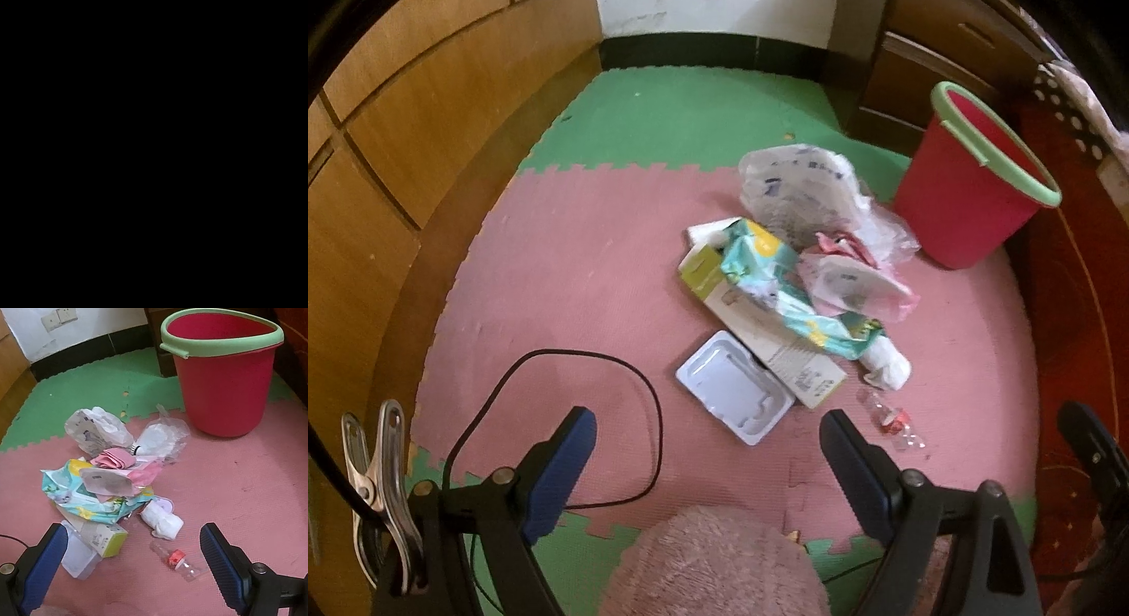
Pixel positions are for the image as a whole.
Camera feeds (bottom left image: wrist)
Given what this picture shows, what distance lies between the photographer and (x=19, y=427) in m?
0.752

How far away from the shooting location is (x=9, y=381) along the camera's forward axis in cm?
76.1

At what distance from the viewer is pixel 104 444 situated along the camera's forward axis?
0.434m

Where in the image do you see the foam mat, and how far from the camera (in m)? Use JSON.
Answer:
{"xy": [254, 486], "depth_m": 0.399}

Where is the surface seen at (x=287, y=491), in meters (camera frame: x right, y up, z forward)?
(0.279, -0.059, 0.374)

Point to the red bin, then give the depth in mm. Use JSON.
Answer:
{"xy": [223, 384], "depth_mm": 342}

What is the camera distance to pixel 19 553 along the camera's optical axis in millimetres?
403

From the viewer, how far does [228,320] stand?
0.403 meters

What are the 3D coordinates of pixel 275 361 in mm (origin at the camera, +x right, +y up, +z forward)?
(445, 362, 609)

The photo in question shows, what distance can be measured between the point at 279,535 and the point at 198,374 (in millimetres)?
327

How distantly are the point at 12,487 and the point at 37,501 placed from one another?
14.0 centimetres

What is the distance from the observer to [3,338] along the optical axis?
0.687 m

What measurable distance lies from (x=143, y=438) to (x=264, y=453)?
292 mm

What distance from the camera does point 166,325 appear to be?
0.370 meters

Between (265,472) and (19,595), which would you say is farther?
(265,472)

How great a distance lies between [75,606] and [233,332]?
69.2 cm

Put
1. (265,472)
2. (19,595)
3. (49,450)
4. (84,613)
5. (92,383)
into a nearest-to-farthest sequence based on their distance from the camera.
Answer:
1. (19,595)
2. (84,613)
3. (265,472)
4. (49,450)
5. (92,383)

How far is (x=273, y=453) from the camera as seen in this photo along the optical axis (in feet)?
1.427

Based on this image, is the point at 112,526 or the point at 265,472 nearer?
the point at 112,526
